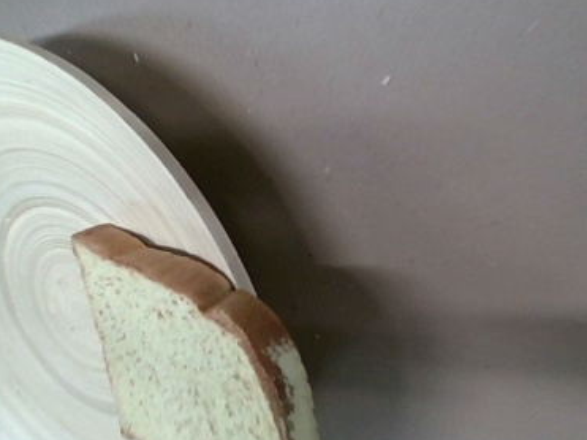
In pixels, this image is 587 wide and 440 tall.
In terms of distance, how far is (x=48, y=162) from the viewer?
30.4 centimetres

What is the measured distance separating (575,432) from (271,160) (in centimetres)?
16.2

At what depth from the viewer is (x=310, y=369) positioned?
0.285m

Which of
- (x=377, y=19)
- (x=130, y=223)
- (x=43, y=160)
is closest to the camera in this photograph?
(x=377, y=19)

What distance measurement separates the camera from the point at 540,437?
23.4 centimetres

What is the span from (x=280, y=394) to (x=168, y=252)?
83 millimetres

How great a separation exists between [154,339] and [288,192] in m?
0.083

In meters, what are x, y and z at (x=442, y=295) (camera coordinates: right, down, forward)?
(0.058, 0.030, 0.238)

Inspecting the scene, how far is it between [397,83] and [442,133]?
0.080 feet

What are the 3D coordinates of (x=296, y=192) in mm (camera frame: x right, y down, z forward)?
(1, -11, 259)

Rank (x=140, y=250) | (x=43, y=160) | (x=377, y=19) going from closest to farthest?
(x=377, y=19), (x=140, y=250), (x=43, y=160)

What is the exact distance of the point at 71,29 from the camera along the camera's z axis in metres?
0.298

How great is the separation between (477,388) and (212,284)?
0.114 metres

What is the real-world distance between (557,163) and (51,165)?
0.753 ft

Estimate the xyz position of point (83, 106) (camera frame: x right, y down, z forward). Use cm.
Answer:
(-8.7, -4.7, 25.9)

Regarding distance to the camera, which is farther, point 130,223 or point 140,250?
point 130,223

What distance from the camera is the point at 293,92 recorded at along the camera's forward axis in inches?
9.65

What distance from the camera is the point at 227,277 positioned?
0.779 ft

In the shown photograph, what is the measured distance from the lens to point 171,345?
0.815ft

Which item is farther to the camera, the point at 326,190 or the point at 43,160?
the point at 43,160

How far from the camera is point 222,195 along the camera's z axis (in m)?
0.281

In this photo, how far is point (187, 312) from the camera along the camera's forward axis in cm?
23.1
